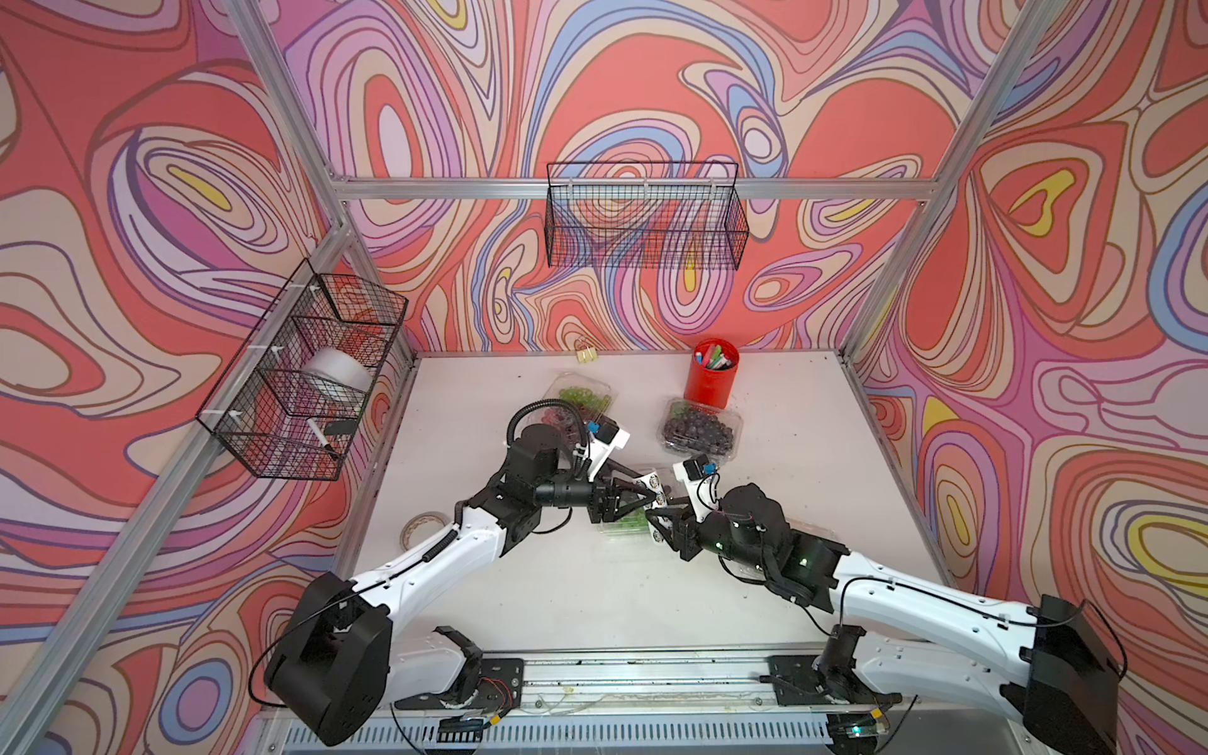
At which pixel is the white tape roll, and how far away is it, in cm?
(337, 366), 75.0 cm
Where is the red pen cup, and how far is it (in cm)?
(713, 363), 106.9 cm
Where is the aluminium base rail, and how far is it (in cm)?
(686, 680), 76.5 cm
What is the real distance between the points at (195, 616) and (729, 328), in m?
1.162
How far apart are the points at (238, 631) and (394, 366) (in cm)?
67.6
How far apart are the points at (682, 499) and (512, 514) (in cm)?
27.7
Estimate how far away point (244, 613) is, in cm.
70.2
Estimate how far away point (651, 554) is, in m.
0.893
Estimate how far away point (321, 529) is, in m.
0.899
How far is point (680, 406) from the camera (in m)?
1.052
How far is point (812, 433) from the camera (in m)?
1.067
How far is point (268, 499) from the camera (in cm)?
76.5
